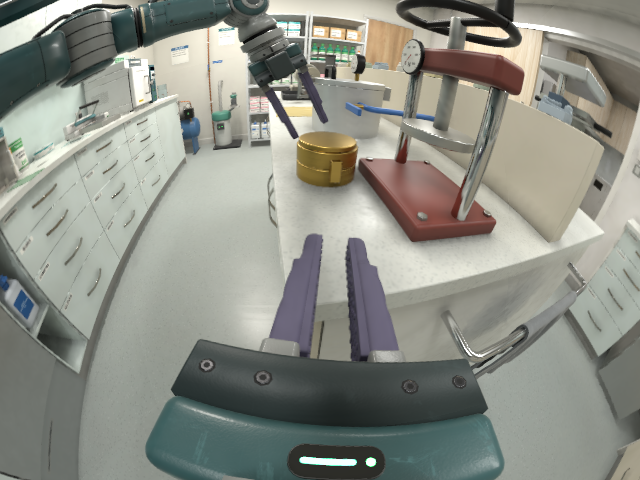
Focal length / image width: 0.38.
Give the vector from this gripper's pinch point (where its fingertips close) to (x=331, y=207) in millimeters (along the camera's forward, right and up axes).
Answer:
(143, 5, 47)

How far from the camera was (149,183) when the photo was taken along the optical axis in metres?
1.674

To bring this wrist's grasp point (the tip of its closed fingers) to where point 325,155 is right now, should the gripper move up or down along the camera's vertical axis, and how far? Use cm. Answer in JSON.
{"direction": "up", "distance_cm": 12.1}

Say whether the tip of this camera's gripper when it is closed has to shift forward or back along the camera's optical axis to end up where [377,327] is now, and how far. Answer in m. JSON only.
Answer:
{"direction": "back", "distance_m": 0.083}

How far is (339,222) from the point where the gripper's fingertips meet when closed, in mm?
122

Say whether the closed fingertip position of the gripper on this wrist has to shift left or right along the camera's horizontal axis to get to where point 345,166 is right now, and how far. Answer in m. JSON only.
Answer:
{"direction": "right", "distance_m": 0.027}

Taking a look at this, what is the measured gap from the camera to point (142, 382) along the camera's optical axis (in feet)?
2.568

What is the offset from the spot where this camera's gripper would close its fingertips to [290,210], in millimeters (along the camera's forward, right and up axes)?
(132, -47, 42)

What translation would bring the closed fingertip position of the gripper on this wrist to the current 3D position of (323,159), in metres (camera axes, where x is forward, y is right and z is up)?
(0.155, -0.005, 0.116)

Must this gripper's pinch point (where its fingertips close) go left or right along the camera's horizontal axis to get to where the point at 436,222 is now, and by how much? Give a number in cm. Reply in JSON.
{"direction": "right", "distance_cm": 12.5}

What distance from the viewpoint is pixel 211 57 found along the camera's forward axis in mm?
2409

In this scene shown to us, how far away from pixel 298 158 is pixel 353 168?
0.278 ft

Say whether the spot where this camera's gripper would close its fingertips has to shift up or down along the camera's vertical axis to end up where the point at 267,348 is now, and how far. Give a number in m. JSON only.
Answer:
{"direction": "down", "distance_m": 0.029}

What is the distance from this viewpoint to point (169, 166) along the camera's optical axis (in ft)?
6.885

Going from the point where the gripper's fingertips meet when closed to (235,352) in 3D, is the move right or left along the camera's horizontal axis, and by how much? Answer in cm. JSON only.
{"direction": "left", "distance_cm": 3.3}

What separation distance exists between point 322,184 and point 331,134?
9.4cm

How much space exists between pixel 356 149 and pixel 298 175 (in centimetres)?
9.8

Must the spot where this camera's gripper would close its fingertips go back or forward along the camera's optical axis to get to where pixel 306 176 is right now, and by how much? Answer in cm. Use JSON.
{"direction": "forward", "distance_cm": 18.3}

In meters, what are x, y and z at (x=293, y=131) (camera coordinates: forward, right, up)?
(0.375, -0.044, 0.181)

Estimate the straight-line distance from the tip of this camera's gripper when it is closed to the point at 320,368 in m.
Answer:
0.116
